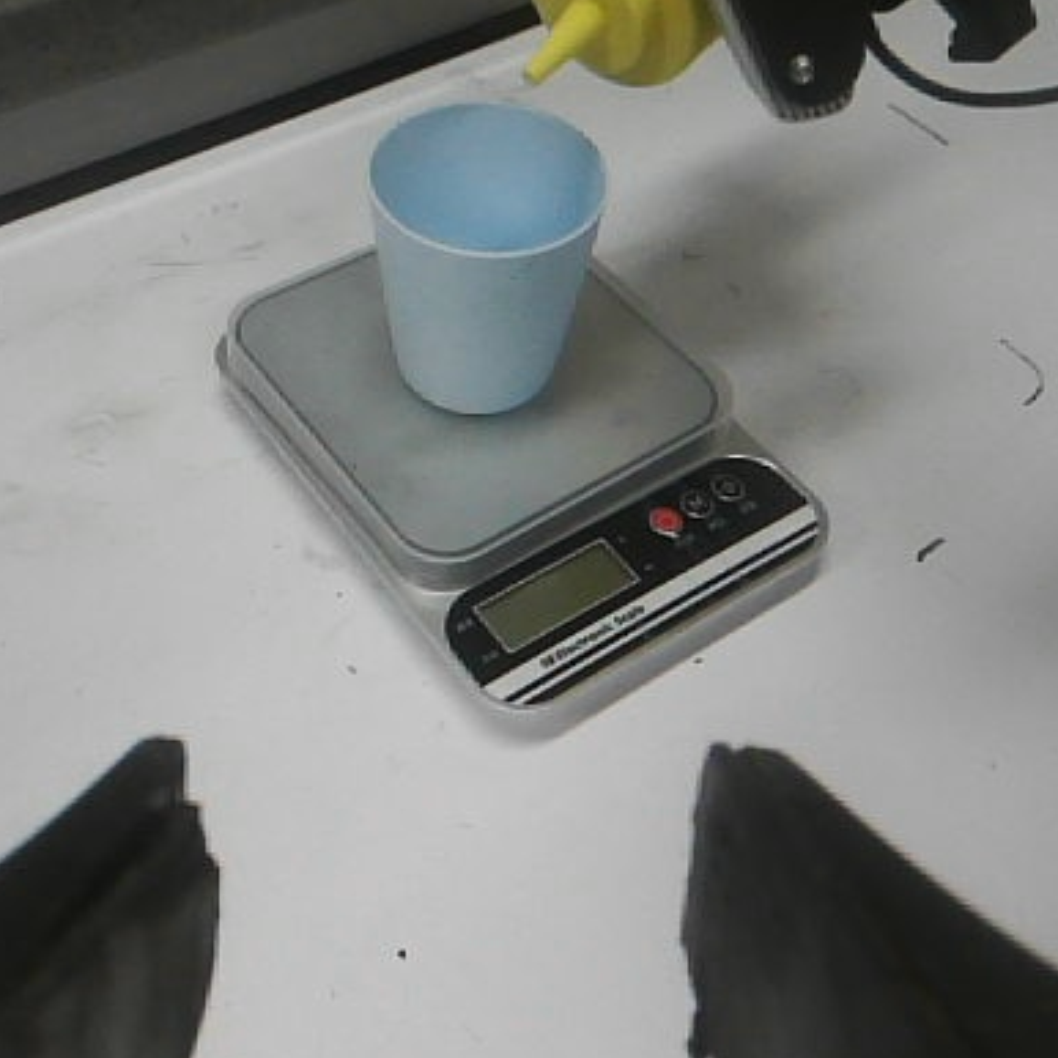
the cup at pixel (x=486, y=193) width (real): 6.5 cm
